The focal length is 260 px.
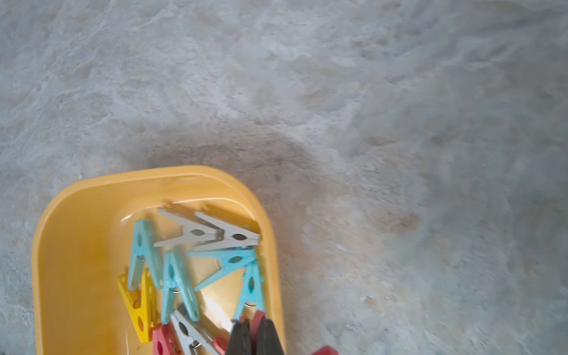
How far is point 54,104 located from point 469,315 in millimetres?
387

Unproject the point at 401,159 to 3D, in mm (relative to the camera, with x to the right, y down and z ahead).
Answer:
(85, -12, 205)

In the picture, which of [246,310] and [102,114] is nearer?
[246,310]

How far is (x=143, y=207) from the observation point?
0.207m

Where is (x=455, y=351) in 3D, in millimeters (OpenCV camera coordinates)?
(119, 114, 197)

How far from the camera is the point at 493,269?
0.648ft

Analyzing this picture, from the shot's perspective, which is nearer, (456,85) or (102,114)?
(456,85)

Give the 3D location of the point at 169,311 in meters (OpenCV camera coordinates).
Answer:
(-0.094, 0.103, 0.201)

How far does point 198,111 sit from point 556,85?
256mm

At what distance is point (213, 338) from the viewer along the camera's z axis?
20.1 centimetres

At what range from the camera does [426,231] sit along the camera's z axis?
0.201 meters

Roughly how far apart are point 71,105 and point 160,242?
0.519ft

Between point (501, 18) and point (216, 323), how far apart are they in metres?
0.297

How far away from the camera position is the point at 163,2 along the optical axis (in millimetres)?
227

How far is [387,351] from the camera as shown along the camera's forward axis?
199 mm

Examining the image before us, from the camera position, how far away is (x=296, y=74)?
21.4 centimetres

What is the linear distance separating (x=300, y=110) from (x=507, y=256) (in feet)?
0.565

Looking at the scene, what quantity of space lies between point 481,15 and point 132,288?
328 mm

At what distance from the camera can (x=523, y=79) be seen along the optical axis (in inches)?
7.96

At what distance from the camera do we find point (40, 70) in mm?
232

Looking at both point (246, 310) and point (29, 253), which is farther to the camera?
point (29, 253)
